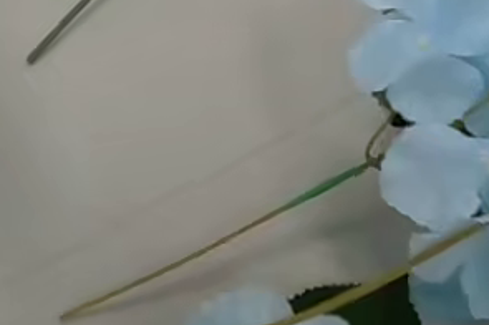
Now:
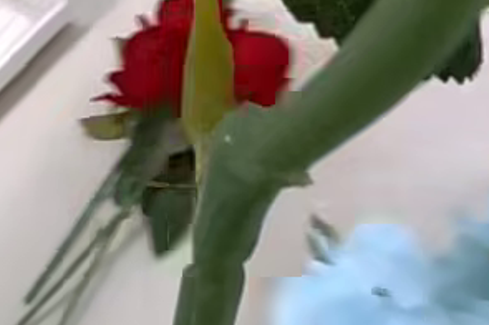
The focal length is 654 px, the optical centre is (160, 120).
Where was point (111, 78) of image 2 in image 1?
out of view
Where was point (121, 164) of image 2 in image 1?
out of view
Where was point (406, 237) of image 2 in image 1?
out of view
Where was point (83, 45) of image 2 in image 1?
out of view
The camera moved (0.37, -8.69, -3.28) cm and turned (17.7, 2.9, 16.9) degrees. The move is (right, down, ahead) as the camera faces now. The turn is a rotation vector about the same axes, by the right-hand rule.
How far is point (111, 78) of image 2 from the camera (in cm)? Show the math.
Same point in image 1: out of view, so can't triangulate
Estimated depth ≈ 53.8 cm
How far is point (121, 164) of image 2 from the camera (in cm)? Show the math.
Same point in image 1: out of view, so can't triangulate
Estimated depth ≈ 56.2 cm
